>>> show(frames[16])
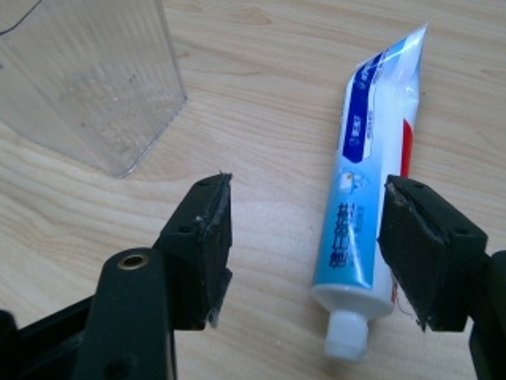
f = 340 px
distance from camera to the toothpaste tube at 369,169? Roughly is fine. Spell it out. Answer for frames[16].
seventeen centimetres

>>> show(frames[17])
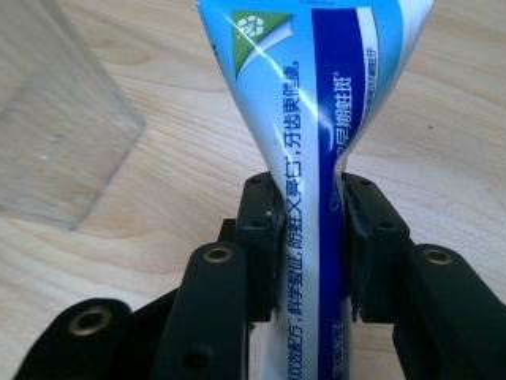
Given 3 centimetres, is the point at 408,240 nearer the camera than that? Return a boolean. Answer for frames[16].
false

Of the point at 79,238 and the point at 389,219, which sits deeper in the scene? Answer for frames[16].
the point at 79,238

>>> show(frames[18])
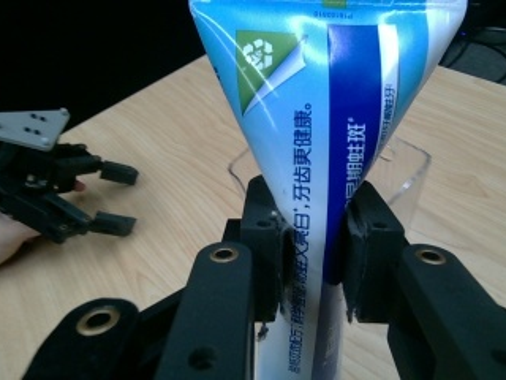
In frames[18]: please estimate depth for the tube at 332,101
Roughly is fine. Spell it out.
seven centimetres

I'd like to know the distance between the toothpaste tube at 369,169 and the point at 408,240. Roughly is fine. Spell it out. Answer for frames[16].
nine centimetres

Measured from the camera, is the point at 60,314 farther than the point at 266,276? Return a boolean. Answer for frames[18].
true

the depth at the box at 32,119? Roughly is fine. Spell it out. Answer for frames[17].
fifteen centimetres

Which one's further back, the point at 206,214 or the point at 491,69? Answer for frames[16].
the point at 491,69

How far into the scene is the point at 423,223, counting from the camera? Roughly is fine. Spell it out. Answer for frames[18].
thirty centimetres

